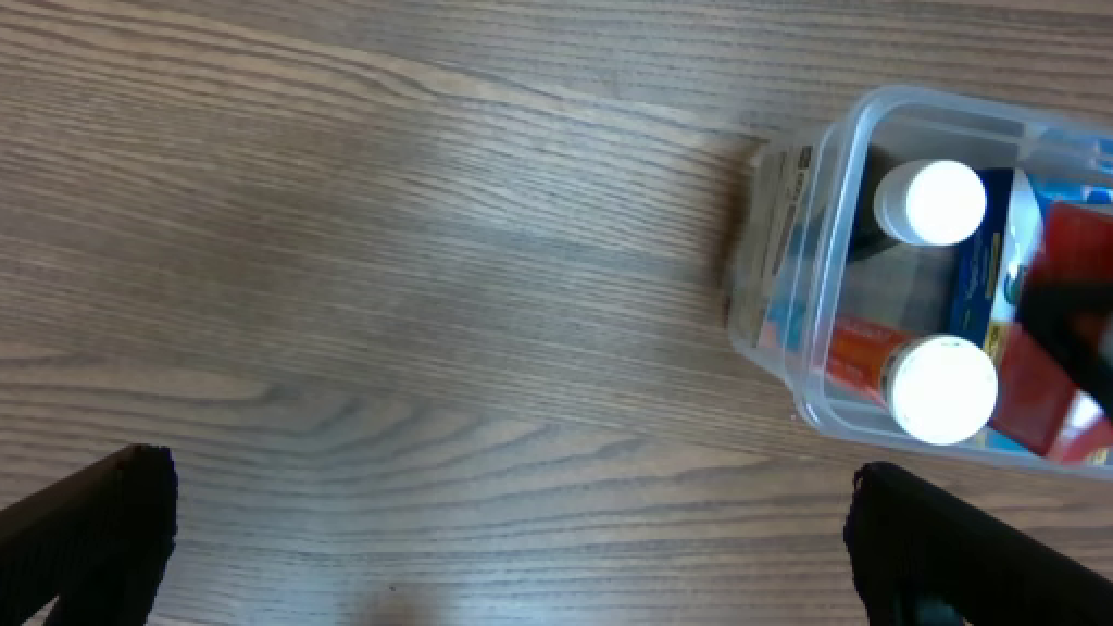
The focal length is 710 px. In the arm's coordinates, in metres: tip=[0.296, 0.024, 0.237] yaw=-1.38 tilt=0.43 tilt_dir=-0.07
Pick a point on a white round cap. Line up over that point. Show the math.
White round cap: pixel (944, 383)
Going straight down, the gripper lands at: (446, 288)
Offset right in the image ≈ 0.150 m
Offset up in the image ≈ -0.015 m
Image right, in the arm's axes = (cos(yaw), sin(yaw)) = (cos(-1.38), sin(-1.38)) = (0.190, -0.982)
Image up, in the arm's axes = (-sin(yaw), cos(yaw)) = (0.982, 0.190)
Move = offset right × image right + offset up × image up = 0.150 × (0.190, -0.982) + (-0.015) × (0.982, 0.190) = (0.014, -0.150) m
Goal = tip + move = (0.296, 0.024) + (0.014, -0.150) = (0.310, -0.126) m
Length of the move = √(0.014² + (-0.150)²) = 0.151 m
Lined up already (within 0.02 m)? 0.151 ≥ 0.02, so no
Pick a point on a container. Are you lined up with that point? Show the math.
Container: pixel (798, 288)
Going straight down, the gripper lands at: (446, 288)
Offset right in the image ≈ 0.129 m
Offset up in the image ≈ 0.010 m
Image right, in the arm's axes = (cos(yaw), sin(yaw)) = (cos(-1.38), sin(-1.38)) = (0.190, -0.982)
Image up, in the arm's axes = (-sin(yaw), cos(yaw)) = (0.982, 0.190)
Move = offset right × image right + offset up × image up = 0.129 × (0.190, -0.982) + 0.010 × (0.982, 0.190) = (0.034, -0.125) m
Goal = tip + move = (0.296, 0.024) + (0.034, -0.125) = (0.330, -0.101) m
Length of the move = √(0.034² + (-0.125)²) = 0.130 m
Lined up (within 0.02 m)? 0.130 ≥ 0.02, so no
